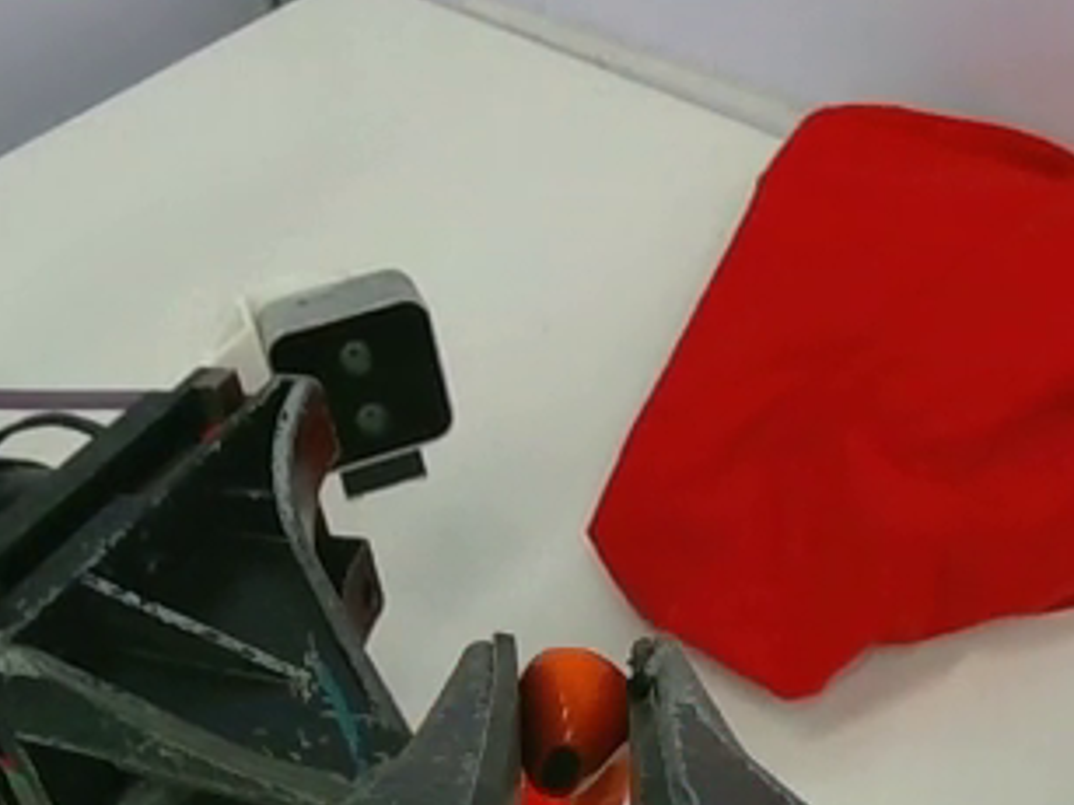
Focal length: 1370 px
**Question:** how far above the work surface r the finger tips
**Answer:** 25.0 cm.

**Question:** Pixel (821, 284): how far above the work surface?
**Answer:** 5.3 cm.

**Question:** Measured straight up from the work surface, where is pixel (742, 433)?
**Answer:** 3.2 cm.

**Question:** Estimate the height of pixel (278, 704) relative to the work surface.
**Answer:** 17.9 cm.

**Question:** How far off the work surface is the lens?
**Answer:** 37.1 cm.

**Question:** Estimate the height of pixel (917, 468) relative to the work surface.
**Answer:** 5.3 cm.

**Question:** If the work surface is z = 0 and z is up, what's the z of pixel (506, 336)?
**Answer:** 0.0 cm.

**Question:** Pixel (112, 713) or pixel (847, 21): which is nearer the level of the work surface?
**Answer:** Pixel (847, 21).

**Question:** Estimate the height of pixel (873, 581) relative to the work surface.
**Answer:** 4.1 cm.

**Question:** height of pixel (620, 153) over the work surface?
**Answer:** 0.0 cm.

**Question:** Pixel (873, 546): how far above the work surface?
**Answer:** 4.7 cm.

